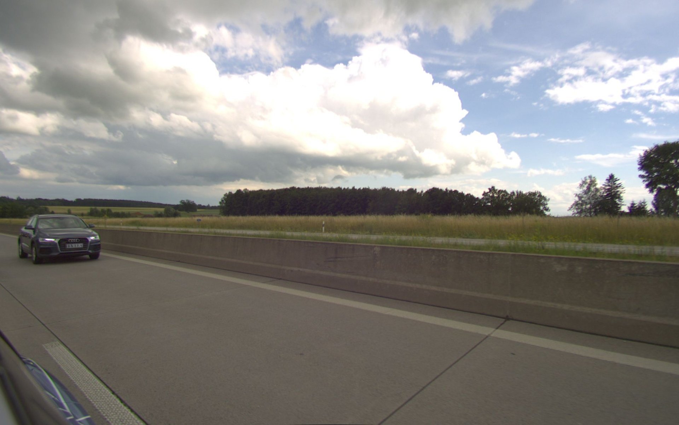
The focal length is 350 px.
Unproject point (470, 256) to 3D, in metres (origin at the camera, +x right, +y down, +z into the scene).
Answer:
(2.11, 0.68, 5.44)

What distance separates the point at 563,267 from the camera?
15.2 feet

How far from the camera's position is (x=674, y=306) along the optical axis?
389cm

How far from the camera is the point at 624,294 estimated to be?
13.8ft

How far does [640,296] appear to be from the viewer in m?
4.10

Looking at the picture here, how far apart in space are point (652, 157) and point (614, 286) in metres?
32.2

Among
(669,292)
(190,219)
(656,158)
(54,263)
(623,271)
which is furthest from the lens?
(190,219)

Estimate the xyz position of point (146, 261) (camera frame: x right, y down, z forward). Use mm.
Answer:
(-6222, 1625, 11702)

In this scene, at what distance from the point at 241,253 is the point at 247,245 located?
1.15 ft

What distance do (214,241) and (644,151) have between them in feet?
112

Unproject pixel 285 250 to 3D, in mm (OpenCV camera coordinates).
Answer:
(-1141, 882, 8202)

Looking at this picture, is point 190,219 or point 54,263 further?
point 190,219

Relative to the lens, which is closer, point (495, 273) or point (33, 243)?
point (495, 273)

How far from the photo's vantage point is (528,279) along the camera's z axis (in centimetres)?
488

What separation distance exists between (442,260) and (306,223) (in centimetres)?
3536

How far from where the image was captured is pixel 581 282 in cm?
446

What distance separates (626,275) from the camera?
4.21m

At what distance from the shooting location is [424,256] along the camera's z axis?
5924mm

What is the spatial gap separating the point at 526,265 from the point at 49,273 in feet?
36.8

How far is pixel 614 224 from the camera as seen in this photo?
2284 centimetres

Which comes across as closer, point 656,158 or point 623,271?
point 623,271

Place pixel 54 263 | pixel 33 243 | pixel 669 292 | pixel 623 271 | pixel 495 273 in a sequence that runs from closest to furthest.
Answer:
pixel 669 292, pixel 623 271, pixel 495 273, pixel 54 263, pixel 33 243

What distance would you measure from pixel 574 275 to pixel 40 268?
43.3 feet
